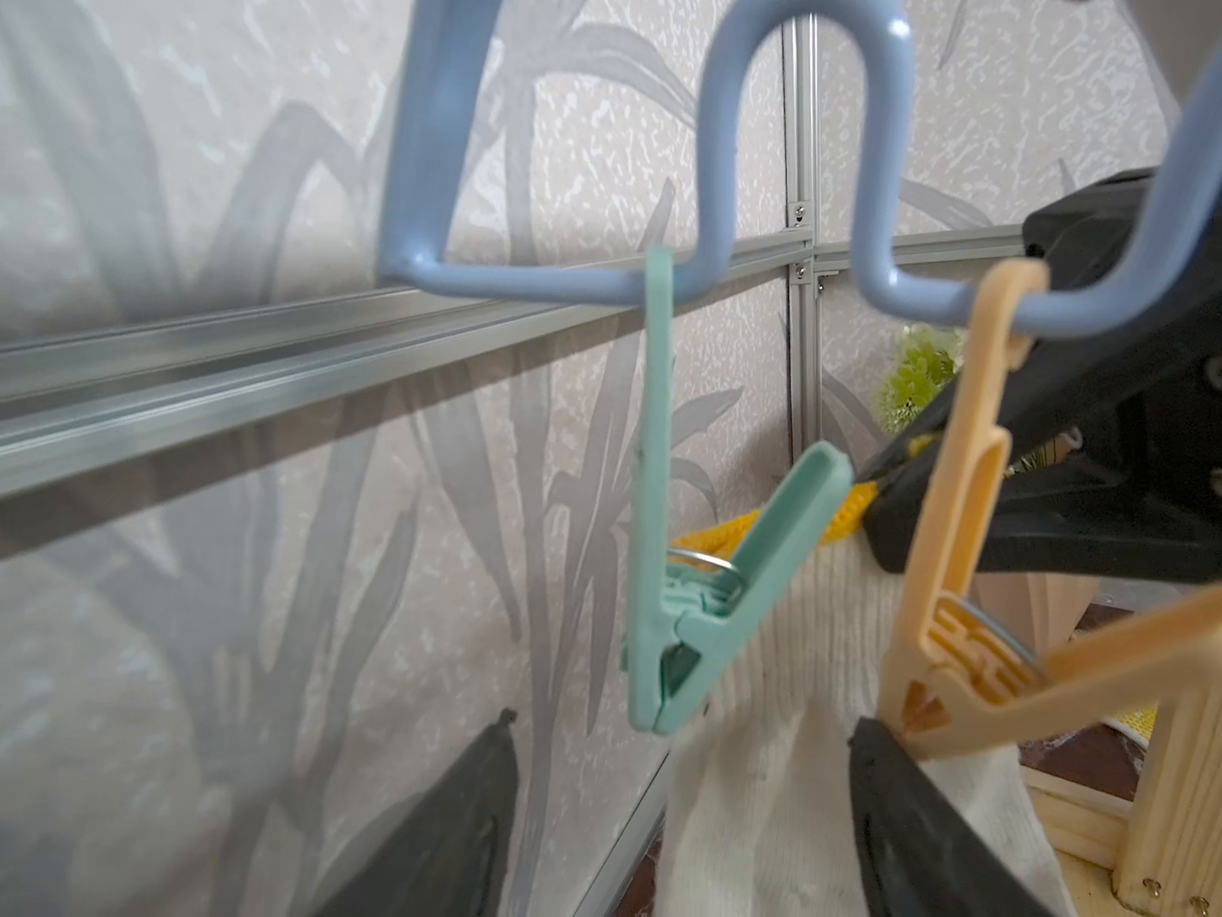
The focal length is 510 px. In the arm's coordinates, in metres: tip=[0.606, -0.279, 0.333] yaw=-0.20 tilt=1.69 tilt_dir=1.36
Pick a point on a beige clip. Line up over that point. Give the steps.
Beige clip: pixel (961, 698)
Spot straight below the gripper: (681, 747)
Error right in the picture ≈ 0.047 m
Error up in the picture ≈ -0.008 m (measured in the arm's xy plane; from this camera angle, the point appears above the landing spot)
Picture right, in the arm's axes = (cos(yaw), sin(yaw)) = (cos(-0.20), sin(-0.20)) = (0.980, -0.199)
Picture up, in the arm's axes = (-sin(yaw), cos(yaw)) = (0.199, 0.980)
Move = error right * picture right + error up * picture up = 0.047 * (0.980, -0.199) + (-0.008) * (0.199, 0.980) = (0.044, -0.017) m
Goal = tip + move = (0.606, -0.279) + (0.044, -0.017) = (0.650, -0.296) m
Distance to move = sqrt(0.044^2 + (-0.017)^2) = 0.047 m
Lined up to begin with (within 0.02 m)? 0.047 >= 0.02, so no
